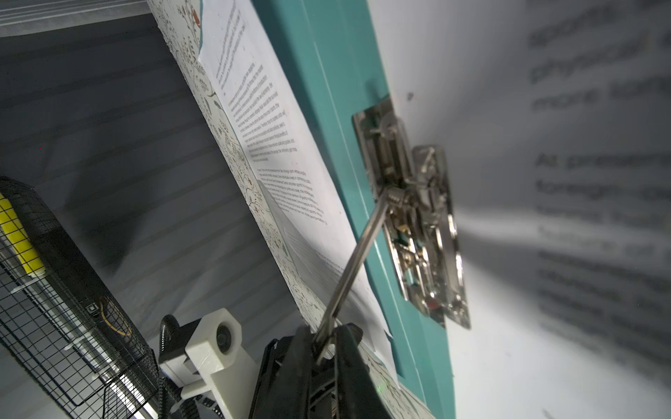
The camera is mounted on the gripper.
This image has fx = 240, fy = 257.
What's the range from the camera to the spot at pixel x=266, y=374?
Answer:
about 206 mm
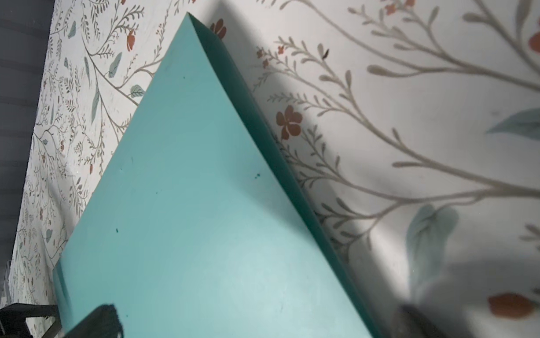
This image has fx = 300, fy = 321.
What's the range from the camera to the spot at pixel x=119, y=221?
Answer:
about 210 mm
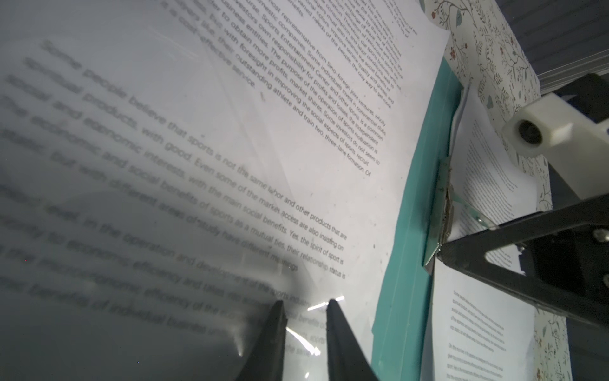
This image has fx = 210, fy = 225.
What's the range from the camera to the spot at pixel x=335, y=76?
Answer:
about 130 mm
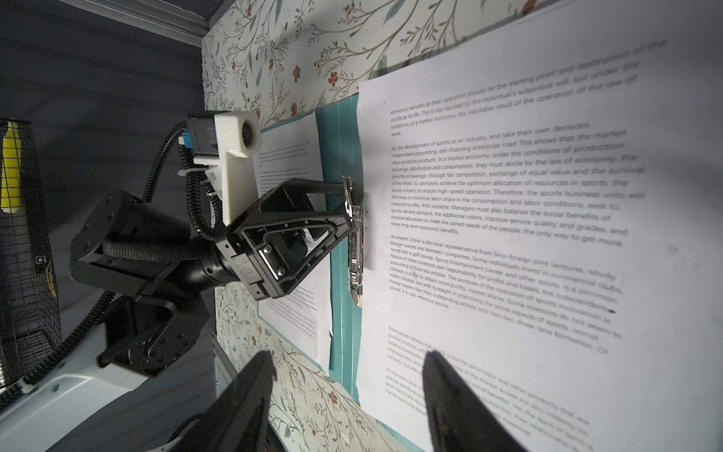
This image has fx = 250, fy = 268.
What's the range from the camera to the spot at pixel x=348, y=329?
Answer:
about 287 mm
